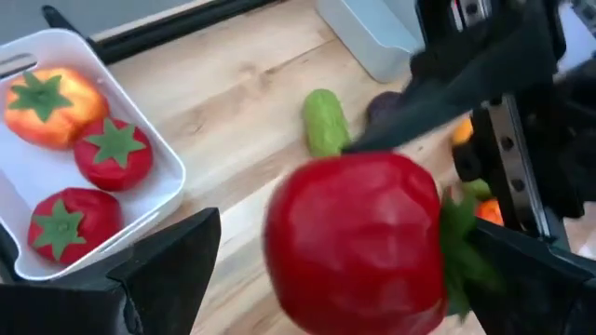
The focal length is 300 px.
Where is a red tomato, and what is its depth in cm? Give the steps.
Location: (358, 244)
Edge pixels: (264, 252), (439, 240)
Span in pixels = √((439 − 264)² + (252 − 240)²) = 175 px
True span ≈ 4.7 cm
Distance from the camera = focal length × true span ÷ span in pixels = 300 × 4.7 ÷ 175 = 8.1 cm
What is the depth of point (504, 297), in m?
0.076
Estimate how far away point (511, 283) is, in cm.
7.4
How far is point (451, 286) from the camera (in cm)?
8.7
